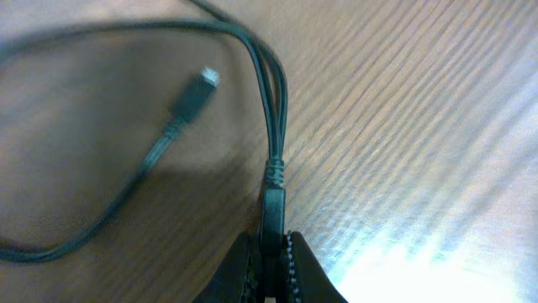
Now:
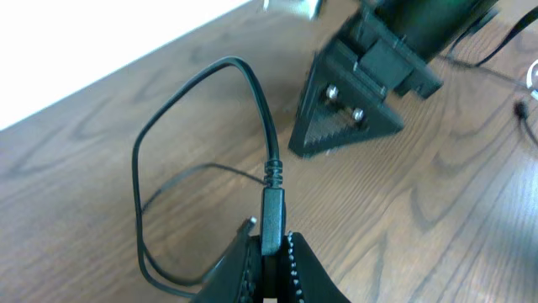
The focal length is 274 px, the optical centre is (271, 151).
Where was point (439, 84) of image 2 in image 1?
moved
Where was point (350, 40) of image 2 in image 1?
moved
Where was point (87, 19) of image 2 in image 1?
out of view
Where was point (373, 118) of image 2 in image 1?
moved
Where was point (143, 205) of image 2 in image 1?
out of view
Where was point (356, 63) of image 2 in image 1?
out of view
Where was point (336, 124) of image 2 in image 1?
out of view
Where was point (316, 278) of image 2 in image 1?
on the gripper
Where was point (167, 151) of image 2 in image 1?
out of view
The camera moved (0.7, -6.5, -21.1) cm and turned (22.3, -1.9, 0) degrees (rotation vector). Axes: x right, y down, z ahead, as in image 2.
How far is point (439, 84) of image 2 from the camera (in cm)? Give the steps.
In image 1: it moved, so can't triangulate
Depth by eye ≈ 15.4 cm
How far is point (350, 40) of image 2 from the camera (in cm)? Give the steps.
In image 1: it moved, so can't triangulate
Depth by eye ≈ 15.8 cm
